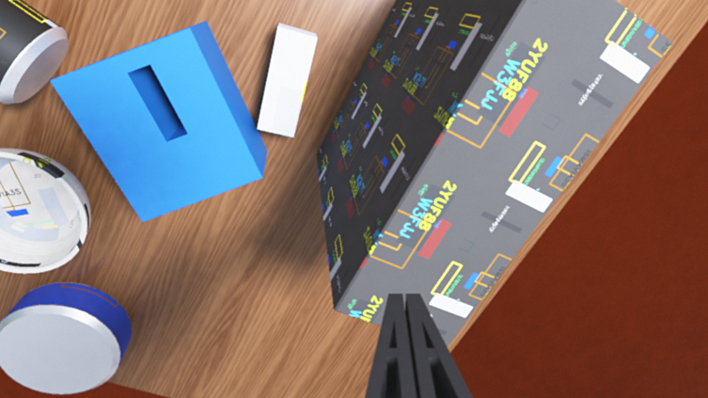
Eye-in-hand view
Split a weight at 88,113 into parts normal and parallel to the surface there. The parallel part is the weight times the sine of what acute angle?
~0 deg
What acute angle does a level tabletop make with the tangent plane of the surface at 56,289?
~90 deg
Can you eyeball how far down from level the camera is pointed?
~64 deg
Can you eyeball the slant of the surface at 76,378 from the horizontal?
~0 deg
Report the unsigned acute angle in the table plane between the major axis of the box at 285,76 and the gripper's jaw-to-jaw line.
~74 deg
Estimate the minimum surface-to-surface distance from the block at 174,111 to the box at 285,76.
~0.5 cm
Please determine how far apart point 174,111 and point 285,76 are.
~7.7 cm
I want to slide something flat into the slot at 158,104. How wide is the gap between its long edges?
~1.3 cm
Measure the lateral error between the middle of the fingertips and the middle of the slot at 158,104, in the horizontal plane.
~10.3 cm
